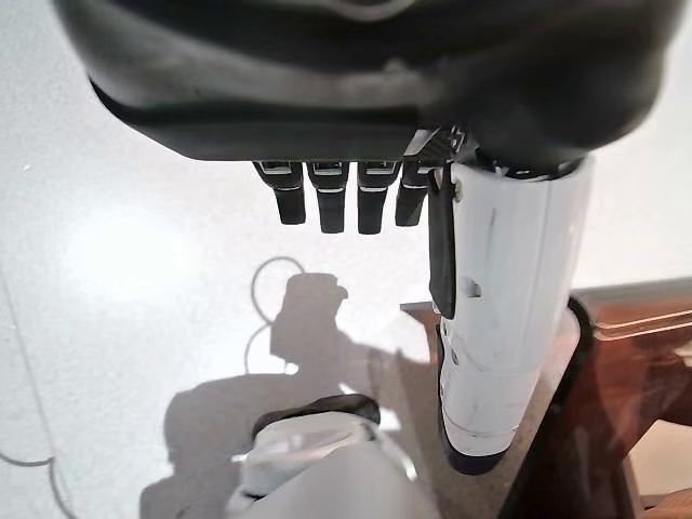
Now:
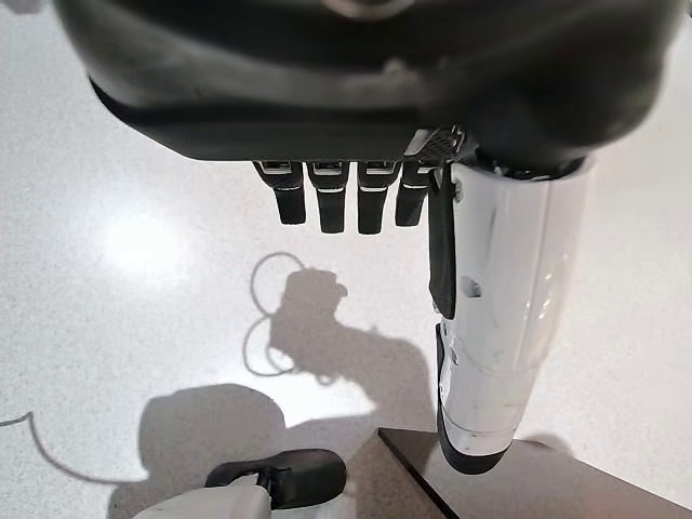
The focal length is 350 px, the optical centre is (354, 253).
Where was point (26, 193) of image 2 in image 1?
[25, 171]
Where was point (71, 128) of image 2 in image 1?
[48, 106]
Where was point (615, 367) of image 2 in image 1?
[588, 219]
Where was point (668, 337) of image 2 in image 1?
[629, 186]
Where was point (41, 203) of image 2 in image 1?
[42, 178]
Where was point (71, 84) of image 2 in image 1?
[35, 66]
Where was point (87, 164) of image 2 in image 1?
[74, 136]
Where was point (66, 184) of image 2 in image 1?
[60, 157]
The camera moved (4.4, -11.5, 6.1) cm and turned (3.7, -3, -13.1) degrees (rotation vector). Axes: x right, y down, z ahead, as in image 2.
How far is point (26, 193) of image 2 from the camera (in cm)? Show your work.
In image 1: (25, 171)
Lens distortion: small
Corrected for the turn = (25, 171) rotated by (-3.7, 3, 13.1) degrees = (86, 132)
Disparity in y = 132 - 193 = -61 px
Pixels from centre = 132 - 253 = -121 px
Depth = (focal length * move down - pixels from centre * move ahead) / disparity = (350 * (-11.5) - (-121) * 6.1) / (-61) = (-4025 - (-738.1)) / (-61) = -3286.9 / (-61) = 53.9 cm
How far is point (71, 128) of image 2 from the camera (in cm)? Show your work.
In image 1: (48, 106)
Lens distortion: small
Corrected for the turn = (48, 106) rotated by (-3.7, 3, 13.1) degrees = (122, 79)
Disparity in x = 122 - 71 = 51 px
Pixels from centre = 122 - 354 = -232 px
Depth = (focal length * move right - pixels from centre * move ahead) / disparity = (350 * 4.4 - (-232) * 6.1) / 51 = (1540 - (-1415.2)) / 51 = 2955.2 / 51 = 57.9 cm
